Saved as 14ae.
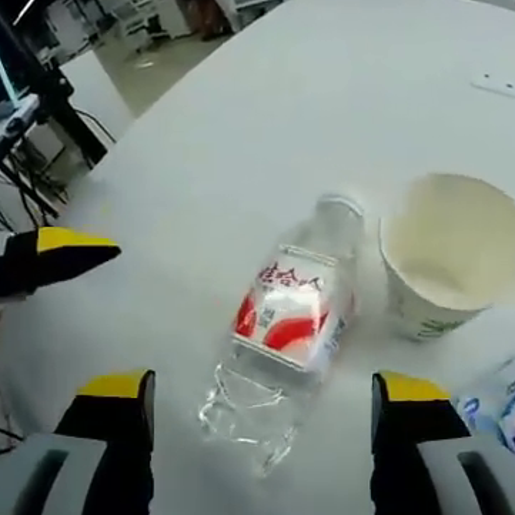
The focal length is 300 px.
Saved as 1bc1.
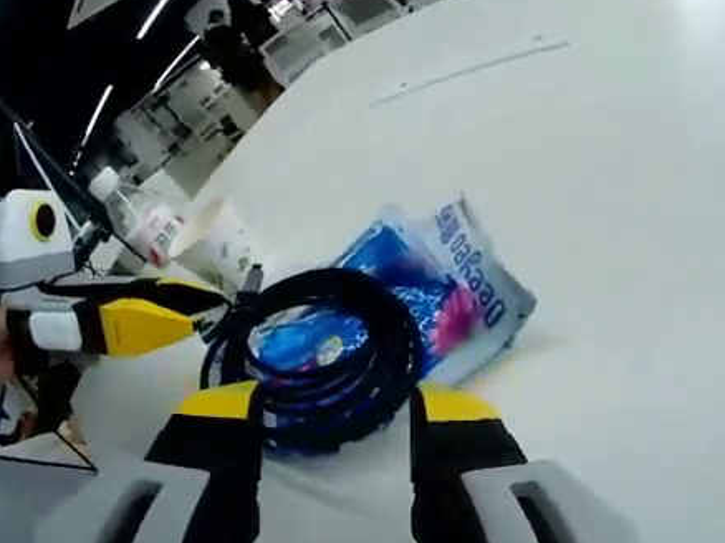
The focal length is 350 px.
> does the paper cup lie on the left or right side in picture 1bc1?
left
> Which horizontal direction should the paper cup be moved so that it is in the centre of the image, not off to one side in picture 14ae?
left
